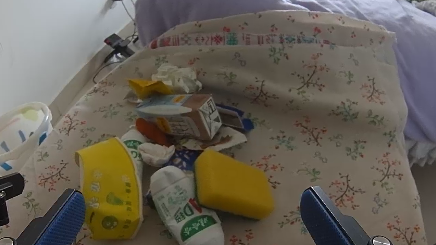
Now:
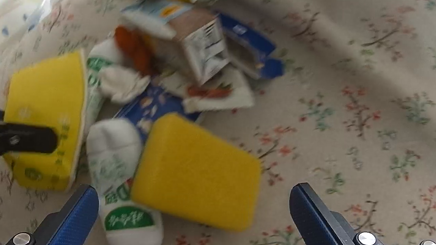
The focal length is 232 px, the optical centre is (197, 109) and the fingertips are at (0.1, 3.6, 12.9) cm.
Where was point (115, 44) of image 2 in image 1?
[138, 132]
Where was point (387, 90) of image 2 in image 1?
[323, 108]
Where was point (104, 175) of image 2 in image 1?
[171, 202]
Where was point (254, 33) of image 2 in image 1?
[227, 107]
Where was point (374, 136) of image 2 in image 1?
[327, 141]
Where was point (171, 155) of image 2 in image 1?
[218, 171]
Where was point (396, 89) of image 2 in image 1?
[328, 105]
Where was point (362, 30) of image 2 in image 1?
[294, 80]
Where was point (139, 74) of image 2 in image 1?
[165, 145]
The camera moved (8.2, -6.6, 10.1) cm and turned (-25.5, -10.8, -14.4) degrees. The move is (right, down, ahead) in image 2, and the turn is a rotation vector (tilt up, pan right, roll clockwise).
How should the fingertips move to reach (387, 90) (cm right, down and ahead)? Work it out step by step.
Same point in image 1: (323, 108)
Lens distortion: too large to triangulate
Depth by eye ≈ 20.4 cm
Right of the camera ≈ 22.1 cm
Down from the camera ≈ -2.2 cm
Offset = (right, down, depth) − fingertips = (22.1, -2.2, 20.4) − (0.1, 3.6, 12.9) = (22.0, -5.8, 7.5) cm
Between the fingers? no
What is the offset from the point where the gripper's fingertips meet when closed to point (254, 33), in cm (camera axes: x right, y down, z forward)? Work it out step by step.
Same point in image 1: (227, 107)
Lens distortion: too large to triangulate
Depth by eye ≈ 24.4 cm
Right of the camera ≈ 6.4 cm
Down from the camera ≈ -8.5 cm
Offset = (right, down, depth) − fingertips = (6.4, -8.5, 24.4) − (0.1, 3.6, 12.9) = (6.3, -12.1, 11.5) cm
Between the fingers? no
